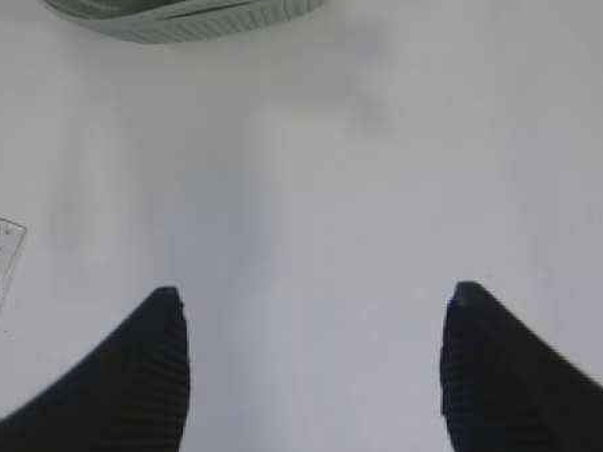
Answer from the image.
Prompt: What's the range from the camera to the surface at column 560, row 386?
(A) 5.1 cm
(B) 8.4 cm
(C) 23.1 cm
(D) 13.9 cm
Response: B

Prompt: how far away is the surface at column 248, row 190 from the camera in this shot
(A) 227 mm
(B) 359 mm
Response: B

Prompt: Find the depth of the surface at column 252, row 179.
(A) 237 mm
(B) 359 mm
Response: B

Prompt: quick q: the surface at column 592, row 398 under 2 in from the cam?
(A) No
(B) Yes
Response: A

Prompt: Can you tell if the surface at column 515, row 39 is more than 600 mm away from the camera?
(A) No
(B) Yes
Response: A

